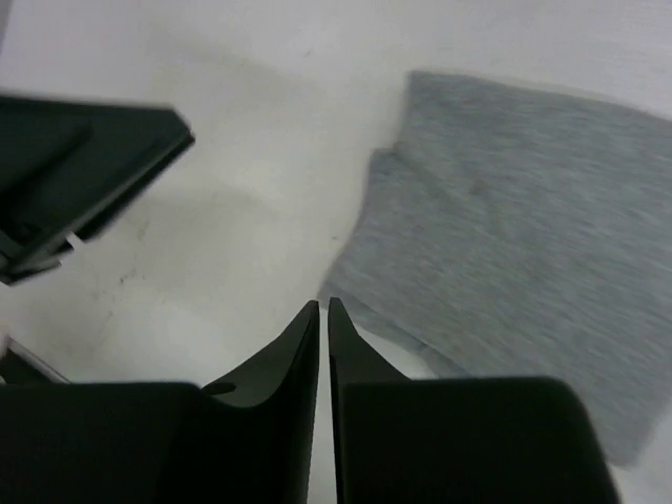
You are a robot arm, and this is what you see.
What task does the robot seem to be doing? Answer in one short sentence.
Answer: It seems to be handling or folding a piece of cloth.
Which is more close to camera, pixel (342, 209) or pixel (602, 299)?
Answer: pixel (602, 299)
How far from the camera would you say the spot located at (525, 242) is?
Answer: roughly 0.24 meters
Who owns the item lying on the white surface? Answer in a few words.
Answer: Can't tell from the photo.
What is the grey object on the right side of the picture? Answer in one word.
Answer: Cloth
